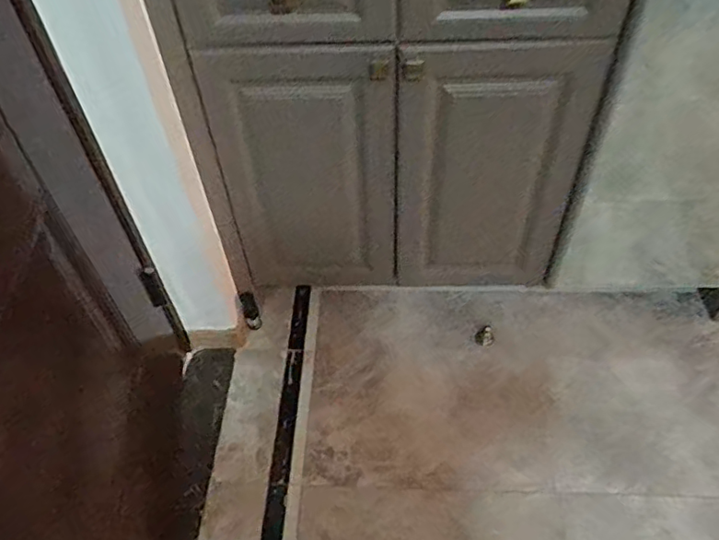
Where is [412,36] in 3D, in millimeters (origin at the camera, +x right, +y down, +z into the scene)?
(98, -430, 1042)

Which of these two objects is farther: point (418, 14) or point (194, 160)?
point (194, 160)

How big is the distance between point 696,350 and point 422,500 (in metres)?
0.929

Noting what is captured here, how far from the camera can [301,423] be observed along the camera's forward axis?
1.471 m

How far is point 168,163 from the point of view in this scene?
47.77 inches

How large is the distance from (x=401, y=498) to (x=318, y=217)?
0.700m

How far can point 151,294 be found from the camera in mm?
1381

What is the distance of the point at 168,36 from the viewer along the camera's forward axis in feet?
3.383

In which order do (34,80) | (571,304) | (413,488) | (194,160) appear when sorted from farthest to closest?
(571,304), (413,488), (194,160), (34,80)

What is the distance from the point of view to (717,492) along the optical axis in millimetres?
1369

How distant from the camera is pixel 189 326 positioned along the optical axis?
1559 mm

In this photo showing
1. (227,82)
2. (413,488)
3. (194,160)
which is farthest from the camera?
(413,488)

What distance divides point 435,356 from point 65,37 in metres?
1.178

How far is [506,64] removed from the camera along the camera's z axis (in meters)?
1.148

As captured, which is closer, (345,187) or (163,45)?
(163,45)

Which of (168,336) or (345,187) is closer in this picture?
(345,187)

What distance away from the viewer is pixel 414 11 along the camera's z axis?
39.31 inches

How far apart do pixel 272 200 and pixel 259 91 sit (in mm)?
287

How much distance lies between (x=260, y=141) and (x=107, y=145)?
311 millimetres

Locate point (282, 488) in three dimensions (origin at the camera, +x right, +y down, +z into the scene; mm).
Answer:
(-185, 523, 1366)

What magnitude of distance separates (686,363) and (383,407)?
0.871 m

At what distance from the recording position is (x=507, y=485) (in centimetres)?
136.7

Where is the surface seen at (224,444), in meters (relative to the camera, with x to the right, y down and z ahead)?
(-0.344, 0.442, 1.444)
